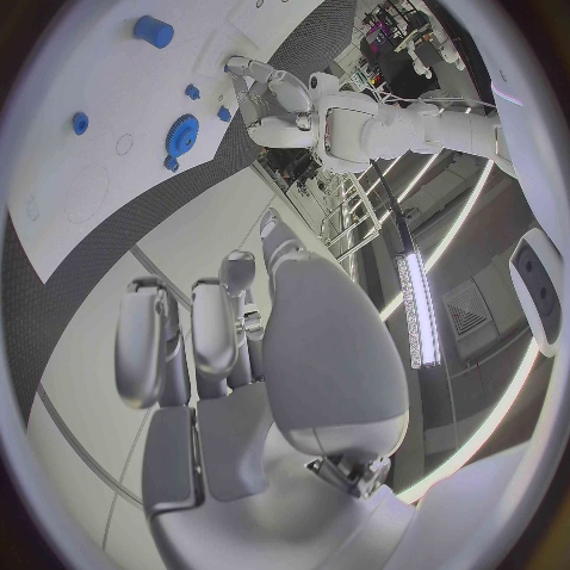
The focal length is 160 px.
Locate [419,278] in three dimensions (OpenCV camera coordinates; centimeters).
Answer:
(54.0, -2.1, 52.4)

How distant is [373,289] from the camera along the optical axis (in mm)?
2732

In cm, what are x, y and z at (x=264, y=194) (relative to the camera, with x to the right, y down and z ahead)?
(-17.9, -63.1, 132.7)

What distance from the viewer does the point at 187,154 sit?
24.5 cm

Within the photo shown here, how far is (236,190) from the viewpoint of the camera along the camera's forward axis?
1.092 metres

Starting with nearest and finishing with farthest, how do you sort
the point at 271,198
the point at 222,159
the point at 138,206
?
the point at 138,206, the point at 222,159, the point at 271,198

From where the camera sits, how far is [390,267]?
257.6cm

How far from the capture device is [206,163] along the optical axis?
35.2 cm

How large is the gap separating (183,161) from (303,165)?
1.997 m

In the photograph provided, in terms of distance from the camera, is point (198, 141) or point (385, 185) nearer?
point (198, 141)

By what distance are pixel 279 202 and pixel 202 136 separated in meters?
1.167

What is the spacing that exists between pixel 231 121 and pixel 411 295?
751 mm

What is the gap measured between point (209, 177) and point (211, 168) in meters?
0.039

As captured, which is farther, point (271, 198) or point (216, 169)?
point (271, 198)

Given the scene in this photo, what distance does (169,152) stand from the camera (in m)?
0.182

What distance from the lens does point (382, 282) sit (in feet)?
8.680

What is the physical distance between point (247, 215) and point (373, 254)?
2.681 metres

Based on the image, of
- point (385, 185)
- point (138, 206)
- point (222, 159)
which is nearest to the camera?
point (138, 206)

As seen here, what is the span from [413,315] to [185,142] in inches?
30.57

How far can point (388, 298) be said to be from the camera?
244.9cm

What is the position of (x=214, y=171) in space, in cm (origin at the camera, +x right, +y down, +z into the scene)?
(-21.8, -28.4, 42.6)

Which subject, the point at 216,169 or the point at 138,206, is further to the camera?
the point at 216,169

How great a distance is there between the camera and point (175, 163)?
0.206 meters
